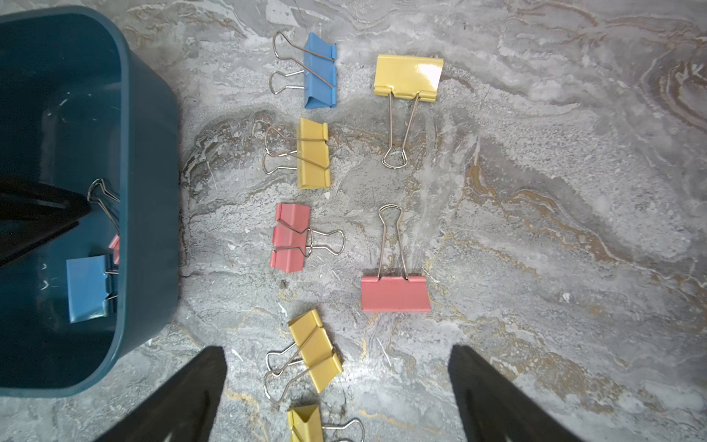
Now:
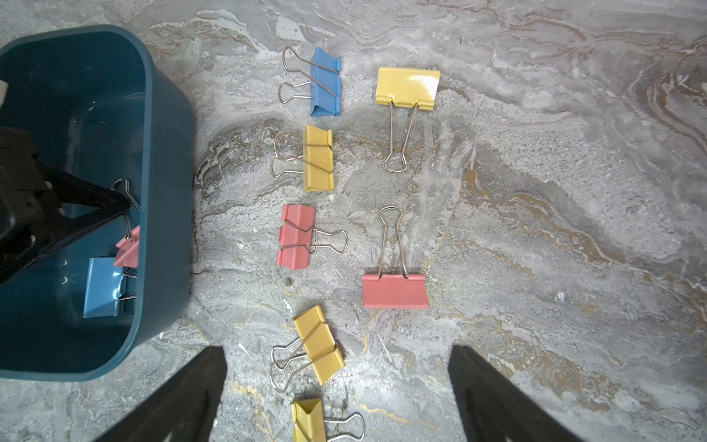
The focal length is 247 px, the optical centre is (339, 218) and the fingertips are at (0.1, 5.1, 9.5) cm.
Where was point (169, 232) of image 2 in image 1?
[153, 234]
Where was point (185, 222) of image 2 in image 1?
[172, 221]
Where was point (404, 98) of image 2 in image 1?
[405, 88]
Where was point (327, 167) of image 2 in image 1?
[322, 163]
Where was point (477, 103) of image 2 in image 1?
[481, 94]
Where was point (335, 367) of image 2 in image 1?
[333, 372]
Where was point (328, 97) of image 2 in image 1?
[323, 87]
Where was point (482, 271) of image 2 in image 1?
[485, 271]
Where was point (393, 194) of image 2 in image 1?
[392, 192]
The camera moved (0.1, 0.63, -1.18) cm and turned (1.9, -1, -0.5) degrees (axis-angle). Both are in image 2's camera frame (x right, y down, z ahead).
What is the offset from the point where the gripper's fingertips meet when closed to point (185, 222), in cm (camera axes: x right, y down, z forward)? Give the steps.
Same point in image 1: (172, 221)
Lens distortion: small
Corrected for the turn = (172, 221) rotated by (-1.9, 1, 0.5) degrees = (178, 228)
Disparity in x = 178 - 185 = -7 px, too small to triangulate
Depth by eye: about 22.3 cm
Right of the camera = (x - centre x) * depth / focal length = (185 - 339) * 22.3 / 247 = -13.9 cm
Down from the camera = (y - centre y) * depth / focal length = (222 - 218) * 22.3 / 247 = 0.4 cm
From the fingertips = (right, down, depth) - fingertips = (-13.9, 0.4, 22.3) - (0.1, 5.1, 9.5) = (-14.0, -4.7, 12.8) cm
If I closed now, would that point be between the fingertips? no
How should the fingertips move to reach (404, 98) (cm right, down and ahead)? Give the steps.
Same point in image 1: (405, 88)
Lens distortion: small
Corrected for the turn = (405, 88) rotated by (-1.9, 1, 0.5) degrees = (410, 98)
Disparity in x = 410 - 404 = 6 px, too small to triangulate
Depth by eye: about 21.4 cm
Right of the camera: about 5.7 cm
Down from the camera: about -9.7 cm
From the fingertips = (right, down, depth) - fingertips = (5.7, -9.7, 21.4) - (0.1, 5.1, 9.5) = (5.6, -14.8, 11.9) cm
If I closed now, would that point be between the fingertips? no
